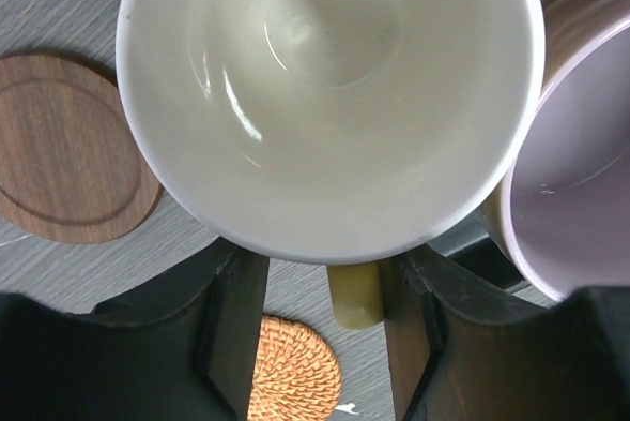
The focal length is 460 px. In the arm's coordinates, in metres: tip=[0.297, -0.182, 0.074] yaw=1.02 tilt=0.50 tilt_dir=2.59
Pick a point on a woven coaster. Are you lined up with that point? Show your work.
Woven coaster: at (296, 391)
Spot straight below the gripper: (321, 222)
Error right in the picture ≈ -0.015 m
Error up in the picture ≈ -0.142 m
Picture right, in the arm's axes = (cos(yaw), sin(yaw)) = (cos(1.02), sin(1.02)) = (0.523, 0.852)
Picture up, in the arm's axes = (-sin(yaw), cos(yaw)) = (-0.852, 0.523)
Move = error right * picture right + error up * picture up = -0.015 * (0.523, 0.852) + (-0.142) * (-0.852, 0.523) = (0.113, -0.087) m
Goal = tip + move = (0.297, -0.182) + (0.113, -0.087) = (0.410, -0.269) m
Distance to move = sqrt(0.113^2 + (-0.087)^2) = 0.143 m
Lined up (within 0.02 m)? 0.143 >= 0.02, so no
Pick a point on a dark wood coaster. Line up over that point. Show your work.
Dark wood coaster: at (54, 166)
Spot straight below the gripper: (321, 222)
Error right in the picture ≈ -0.117 m
Error up in the picture ≈ -0.003 m
Picture right, in the arm's axes = (cos(yaw), sin(yaw)) = (cos(1.02), sin(1.02)) = (0.523, 0.852)
Picture up, in the arm's axes = (-sin(yaw), cos(yaw)) = (-0.852, 0.523)
Move = error right * picture right + error up * picture up = -0.117 * (0.523, 0.852) + (-0.003) * (-0.852, 0.523) = (-0.059, -0.101) m
Goal = tip + move = (0.297, -0.182) + (-0.059, -0.101) = (0.238, -0.283) m
Distance to move = sqrt((-0.059)^2 + (-0.101)^2) = 0.117 m
Already lined up (within 0.02 m)? 0.117 >= 0.02, so no
